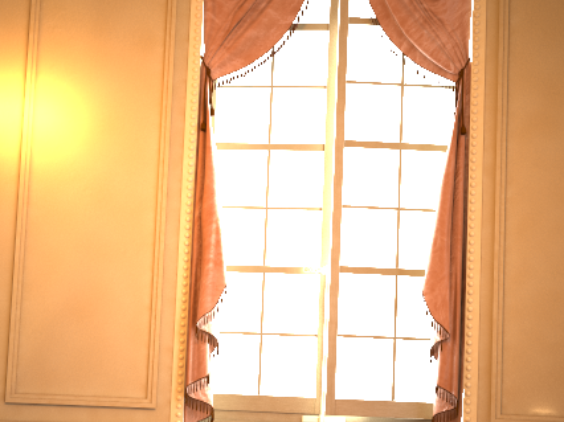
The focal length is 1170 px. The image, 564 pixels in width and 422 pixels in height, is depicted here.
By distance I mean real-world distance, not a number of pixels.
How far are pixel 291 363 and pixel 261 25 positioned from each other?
1.66 meters

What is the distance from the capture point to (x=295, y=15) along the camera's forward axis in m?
5.83

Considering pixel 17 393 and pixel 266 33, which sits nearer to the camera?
pixel 17 393

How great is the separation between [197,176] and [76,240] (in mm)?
654

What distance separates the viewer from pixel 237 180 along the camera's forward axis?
19.4ft

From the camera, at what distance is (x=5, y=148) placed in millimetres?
5506

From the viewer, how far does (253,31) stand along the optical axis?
5760 millimetres

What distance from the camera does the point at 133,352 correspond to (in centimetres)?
552

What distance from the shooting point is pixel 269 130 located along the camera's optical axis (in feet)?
19.5

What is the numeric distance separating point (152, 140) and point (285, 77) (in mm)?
784

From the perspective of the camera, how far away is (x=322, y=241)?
581 centimetres

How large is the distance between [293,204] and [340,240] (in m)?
0.34

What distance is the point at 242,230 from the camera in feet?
19.3

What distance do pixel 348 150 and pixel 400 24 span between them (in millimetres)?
649

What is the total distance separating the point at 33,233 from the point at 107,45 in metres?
0.99

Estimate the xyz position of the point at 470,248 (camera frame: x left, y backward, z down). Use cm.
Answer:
(-88, -547, 17)

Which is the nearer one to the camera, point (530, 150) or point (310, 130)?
point (530, 150)

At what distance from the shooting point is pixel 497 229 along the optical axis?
17.8ft

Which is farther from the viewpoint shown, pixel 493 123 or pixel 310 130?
pixel 310 130

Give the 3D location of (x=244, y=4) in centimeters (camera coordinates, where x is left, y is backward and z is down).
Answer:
(18, -575, -100)

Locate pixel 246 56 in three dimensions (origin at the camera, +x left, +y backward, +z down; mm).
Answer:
(173, -5796, -757)
